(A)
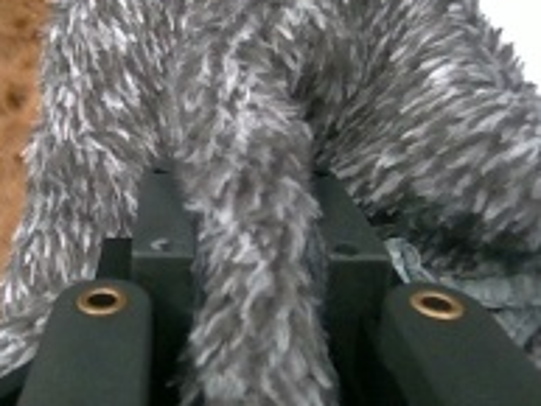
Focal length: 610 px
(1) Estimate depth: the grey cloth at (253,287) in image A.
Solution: 7.4 centimeters
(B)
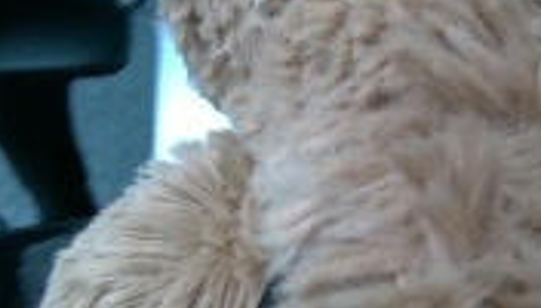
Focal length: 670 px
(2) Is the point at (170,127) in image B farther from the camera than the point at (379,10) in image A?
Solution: yes
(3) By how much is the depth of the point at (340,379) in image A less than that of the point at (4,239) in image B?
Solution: 53.2 centimeters
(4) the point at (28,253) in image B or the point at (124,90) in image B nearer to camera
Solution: the point at (28,253) in image B
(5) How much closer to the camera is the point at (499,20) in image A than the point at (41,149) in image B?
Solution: 30.0 centimeters
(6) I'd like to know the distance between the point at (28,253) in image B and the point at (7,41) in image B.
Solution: 17.2 centimeters
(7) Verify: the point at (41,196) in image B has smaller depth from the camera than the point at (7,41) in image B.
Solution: no
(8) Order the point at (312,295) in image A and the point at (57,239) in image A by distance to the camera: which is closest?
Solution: the point at (312,295) in image A
